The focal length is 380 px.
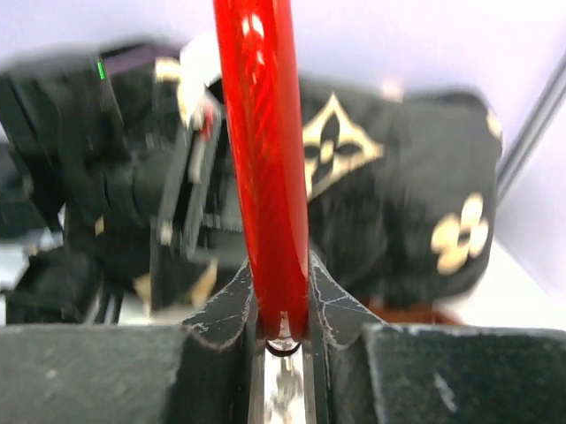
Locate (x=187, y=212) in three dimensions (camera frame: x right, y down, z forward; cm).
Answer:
(-6.2, 0.0, 24.7)

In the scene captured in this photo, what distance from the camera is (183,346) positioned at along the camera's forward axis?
0.110 feet

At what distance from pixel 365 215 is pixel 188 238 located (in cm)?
30.9

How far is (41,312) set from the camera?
34.8 cm

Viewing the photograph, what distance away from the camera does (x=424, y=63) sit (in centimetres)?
62.9

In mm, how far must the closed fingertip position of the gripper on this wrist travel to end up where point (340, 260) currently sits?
381

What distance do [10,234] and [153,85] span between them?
0.921 ft

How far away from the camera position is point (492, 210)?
560 millimetres

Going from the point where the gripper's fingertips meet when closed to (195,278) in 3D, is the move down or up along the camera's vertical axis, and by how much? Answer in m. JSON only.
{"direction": "down", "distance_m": 0.063}

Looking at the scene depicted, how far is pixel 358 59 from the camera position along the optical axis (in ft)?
2.002

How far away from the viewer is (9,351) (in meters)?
0.034

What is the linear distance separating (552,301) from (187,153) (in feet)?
2.320

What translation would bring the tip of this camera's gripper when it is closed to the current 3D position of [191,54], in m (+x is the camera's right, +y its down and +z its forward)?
(-0.064, -0.127, 0.116)

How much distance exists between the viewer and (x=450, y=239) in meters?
0.527

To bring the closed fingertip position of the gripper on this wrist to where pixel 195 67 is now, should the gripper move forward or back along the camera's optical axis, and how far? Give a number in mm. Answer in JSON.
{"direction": "forward", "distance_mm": 115}

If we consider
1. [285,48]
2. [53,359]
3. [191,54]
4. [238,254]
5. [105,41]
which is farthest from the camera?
[105,41]

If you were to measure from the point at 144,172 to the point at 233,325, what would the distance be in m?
0.214

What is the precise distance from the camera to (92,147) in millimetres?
260

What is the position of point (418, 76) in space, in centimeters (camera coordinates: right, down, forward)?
(23.0, -23.0, 64.2)

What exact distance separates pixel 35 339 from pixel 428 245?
53.8 cm

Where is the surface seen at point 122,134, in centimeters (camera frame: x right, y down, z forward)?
(-11.7, -5.6, 28.0)

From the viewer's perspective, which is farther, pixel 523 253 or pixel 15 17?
pixel 523 253

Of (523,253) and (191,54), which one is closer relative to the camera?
(191,54)

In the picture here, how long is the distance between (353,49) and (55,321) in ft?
1.775

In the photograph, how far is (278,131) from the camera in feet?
0.259

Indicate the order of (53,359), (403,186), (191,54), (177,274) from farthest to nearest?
(403,186)
(177,274)
(191,54)
(53,359)
